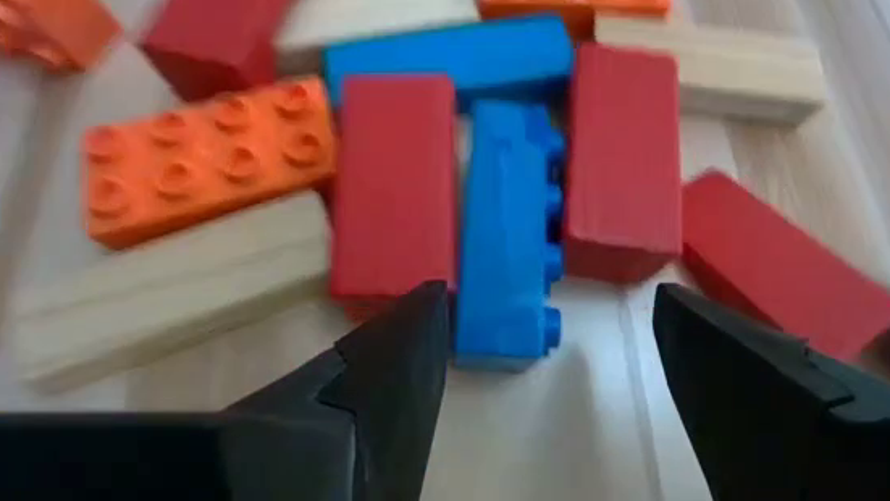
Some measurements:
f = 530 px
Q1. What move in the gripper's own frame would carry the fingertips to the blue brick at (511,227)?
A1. 0.010 meters to the left; 0.009 meters up; 0.019 meters forward

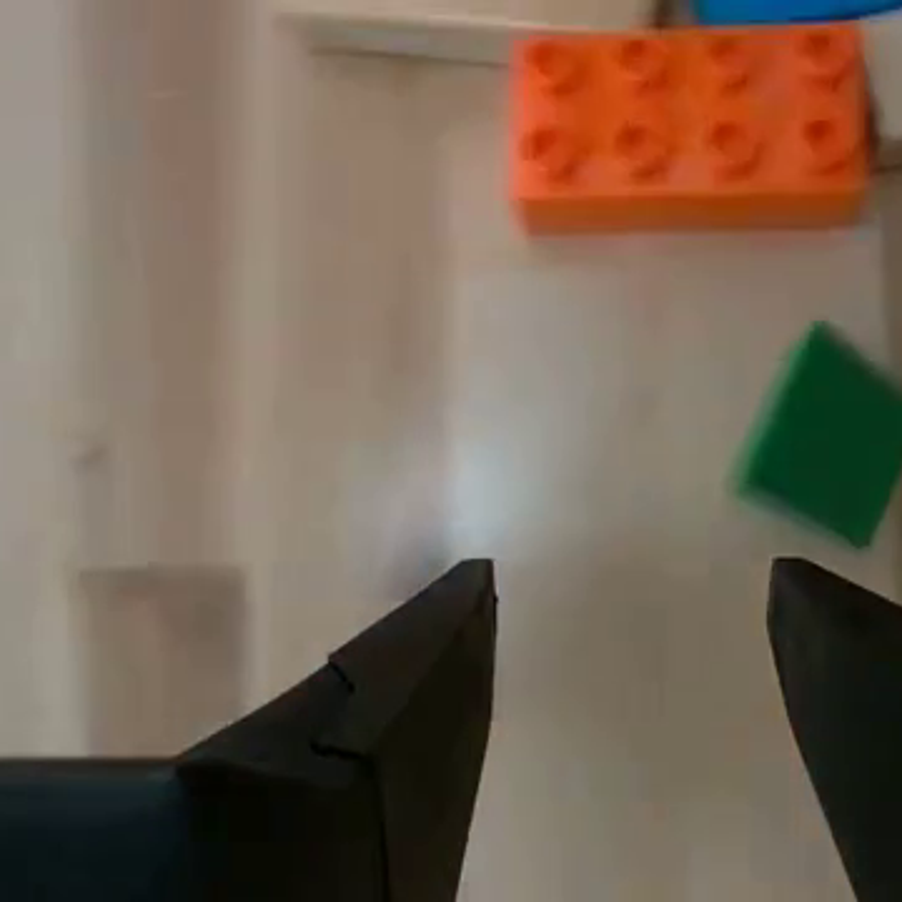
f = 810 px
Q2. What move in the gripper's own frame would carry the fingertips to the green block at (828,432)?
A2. 0.037 meters to the right; 0.012 meters up; 0.037 meters forward

